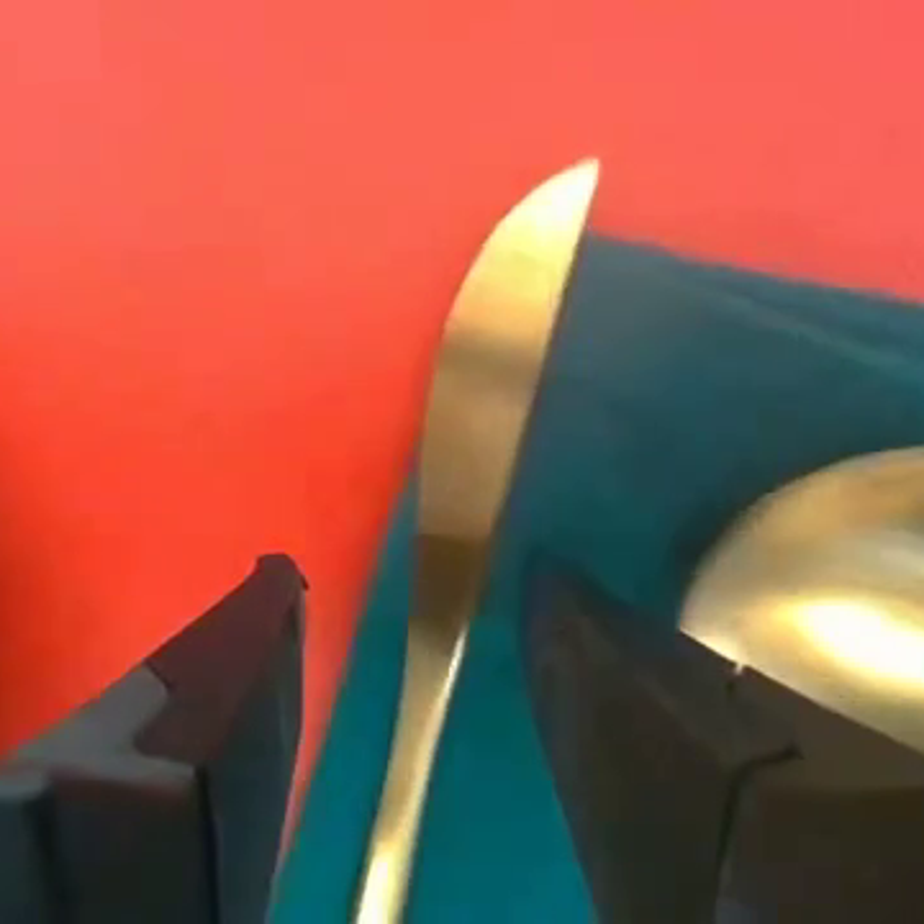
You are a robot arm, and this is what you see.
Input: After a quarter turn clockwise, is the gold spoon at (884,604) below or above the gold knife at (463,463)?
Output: below
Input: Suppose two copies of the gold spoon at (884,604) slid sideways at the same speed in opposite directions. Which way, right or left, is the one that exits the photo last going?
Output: left
